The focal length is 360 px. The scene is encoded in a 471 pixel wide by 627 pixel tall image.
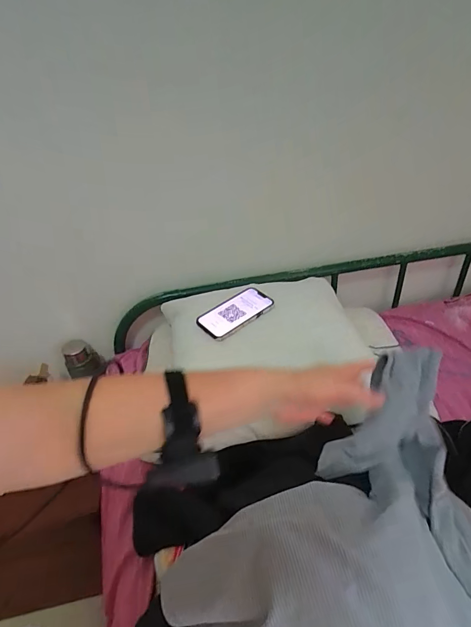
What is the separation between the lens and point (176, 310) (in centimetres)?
82.7

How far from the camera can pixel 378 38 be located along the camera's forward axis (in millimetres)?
407

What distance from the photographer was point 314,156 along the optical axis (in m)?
0.594

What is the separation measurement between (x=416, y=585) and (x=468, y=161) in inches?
30.68

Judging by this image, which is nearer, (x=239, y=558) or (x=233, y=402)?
(x=233, y=402)

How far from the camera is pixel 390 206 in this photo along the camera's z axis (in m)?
0.842

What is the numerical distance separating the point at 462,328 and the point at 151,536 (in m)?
0.850

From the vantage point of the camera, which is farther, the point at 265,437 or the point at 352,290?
the point at 352,290

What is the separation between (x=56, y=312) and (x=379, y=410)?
756 millimetres

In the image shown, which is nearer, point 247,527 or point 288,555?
point 288,555

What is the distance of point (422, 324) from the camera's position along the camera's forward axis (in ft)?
3.154

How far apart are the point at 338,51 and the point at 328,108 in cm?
11.9

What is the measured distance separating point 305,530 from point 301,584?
2.06 inches

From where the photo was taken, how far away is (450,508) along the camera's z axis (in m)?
0.493

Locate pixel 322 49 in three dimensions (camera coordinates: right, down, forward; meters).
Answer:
(0.081, -0.246, 0.337)

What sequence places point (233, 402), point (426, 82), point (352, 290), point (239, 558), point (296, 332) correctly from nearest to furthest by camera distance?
1. point (233, 402)
2. point (239, 558)
3. point (426, 82)
4. point (296, 332)
5. point (352, 290)

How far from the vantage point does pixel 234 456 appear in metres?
0.605

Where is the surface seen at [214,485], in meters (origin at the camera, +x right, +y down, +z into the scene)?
(-0.034, 0.275, 0.579)

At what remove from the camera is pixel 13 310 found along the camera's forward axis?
2.752 ft

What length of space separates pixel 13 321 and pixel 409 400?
2.805ft

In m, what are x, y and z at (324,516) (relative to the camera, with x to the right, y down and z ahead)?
(0.106, 0.242, 0.433)

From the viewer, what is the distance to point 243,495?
547 millimetres

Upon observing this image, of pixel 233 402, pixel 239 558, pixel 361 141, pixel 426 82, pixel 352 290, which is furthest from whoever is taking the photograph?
pixel 352 290
